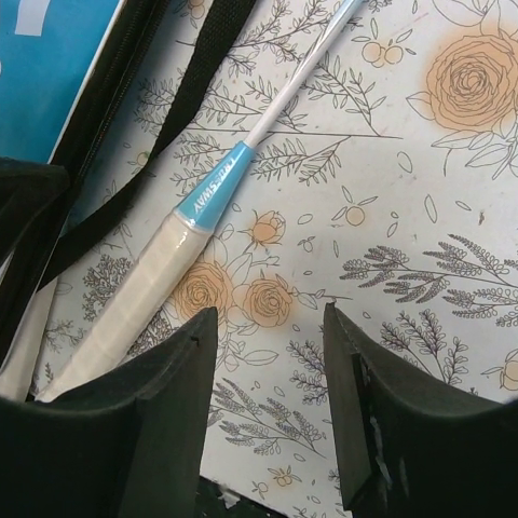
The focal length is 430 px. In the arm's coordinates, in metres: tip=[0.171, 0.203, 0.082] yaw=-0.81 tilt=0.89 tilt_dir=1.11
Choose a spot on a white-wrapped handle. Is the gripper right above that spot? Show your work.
White-wrapped handle: at (173, 248)
Spot straight below the gripper: (326, 295)
Gap right in the image ~ -0.076 m
Gap up in the image ~ 0.024 m
Image right, in the arm's axes = (cos(yaw), sin(yaw)) = (cos(-0.81), sin(-0.81)) = (0.689, -0.724)
Image up, in the arm's axes = (-sin(yaw), cos(yaw)) = (0.724, 0.689)
Move = gap right * image right + gap up * image up = -0.076 * (0.689, -0.724) + 0.024 * (0.724, 0.689) = (-0.035, 0.072) m
Target = tip + move = (0.171, 0.203) + (-0.035, 0.072) = (0.136, 0.275) m
Length of the move = sqrt((-0.035)**2 + 0.072**2) = 0.080 m
Lined up (within 0.02 m)? 0.080 >= 0.02, so no
